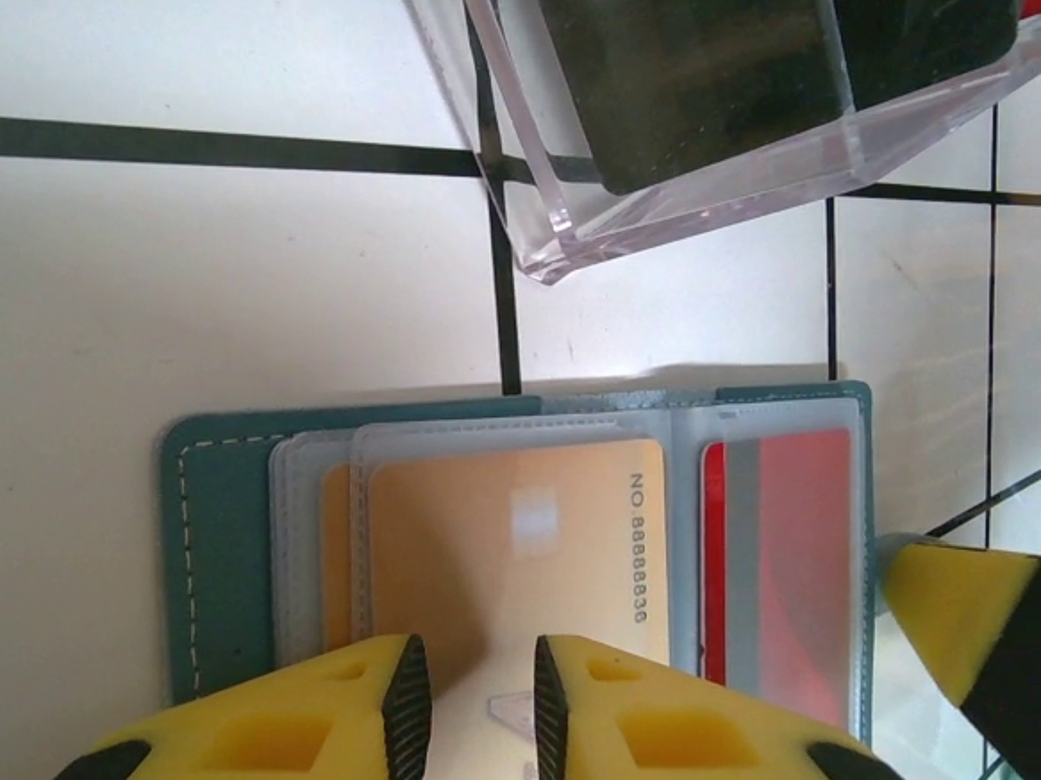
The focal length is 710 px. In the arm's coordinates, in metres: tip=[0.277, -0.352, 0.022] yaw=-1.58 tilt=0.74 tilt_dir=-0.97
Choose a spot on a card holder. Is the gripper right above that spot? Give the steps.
Card holder: pixel (222, 532)
Where the gripper would land: (449, 651)
Gap right in the image: about -0.029 m
Gap up in the image: about 0.020 m
Image right, in the arm's axes = (cos(yaw), sin(yaw)) = (cos(-1.58), sin(-1.58)) = (-0.009, -1.000)
Image up, in the arm's axes = (-sin(yaw), cos(yaw)) = (1.000, -0.009)
Move = gap right * image right + gap up * image up = -0.029 * (-0.009, -1.000) + 0.020 * (1.000, -0.009) = (0.020, 0.029) m
New position = tip + move = (0.277, -0.352) + (0.020, 0.029) = (0.297, -0.323) m
Distance to move = sqrt(0.020^2 + 0.029^2) = 0.035 m
Lined up (within 0.02 m)? 0.035 >= 0.02, so no
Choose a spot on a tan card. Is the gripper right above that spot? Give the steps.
Tan card: pixel (506, 548)
Where the gripper would land: (449, 651)
Gap right in the image: about 0.010 m
Gap up in the image: about 0.013 m
Image right, in the arm's axes = (cos(yaw), sin(yaw)) = (cos(-1.58), sin(-1.58)) = (-0.009, -1.000)
Image up, in the arm's axes = (-sin(yaw), cos(yaw)) = (1.000, -0.009)
Move = gap right * image right + gap up * image up = 0.010 * (-0.009, -1.000) + 0.013 * (1.000, -0.009) = (0.013, -0.010) m
New position = tip + move = (0.277, -0.352) + (0.013, -0.010) = (0.290, -0.362) m
Distance to move = sqrt(0.013^2 + (-0.010)^2) = 0.016 m
Lined up (within 0.02 m)? 0.016 < 0.02, so yes
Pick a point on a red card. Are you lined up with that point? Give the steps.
Red card: pixel (800, 548)
Where the gripper would land: (449, 651)
Gap right in the image: about 0.085 m
Gap up in the image: about 0.002 m
Image right, in the arm's axes = (cos(yaw), sin(yaw)) = (cos(-1.58), sin(-1.58)) = (-0.009, -1.000)
Image up, in the arm's axes = (-sin(yaw), cos(yaw)) = (1.000, -0.009)
Move = gap right * image right + gap up * image up = 0.085 * (-0.009, -1.000) + 0.002 * (1.000, -0.009) = (0.001, -0.085) m
New position = tip + move = (0.277, -0.352) + (0.001, -0.085) = (0.278, -0.437) m
Distance to move = sqrt(0.001^2 + (-0.085)^2) = 0.085 m
Lined up (within 0.02 m)? 0.085 >= 0.02, so no
